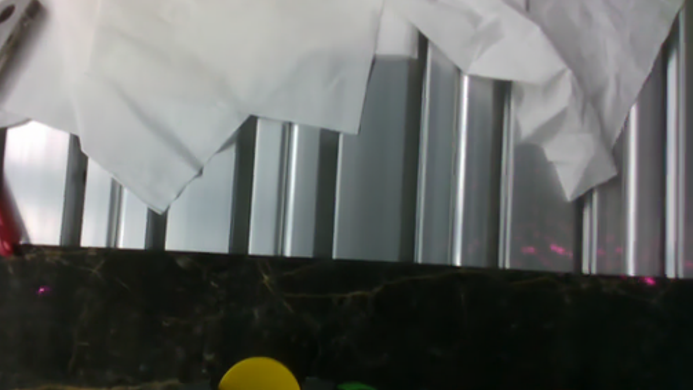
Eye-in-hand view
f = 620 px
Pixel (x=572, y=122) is 1.9 cm above the countertop.
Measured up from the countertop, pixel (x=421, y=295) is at 0.0 cm.
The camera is 29.1 cm above the countertop.
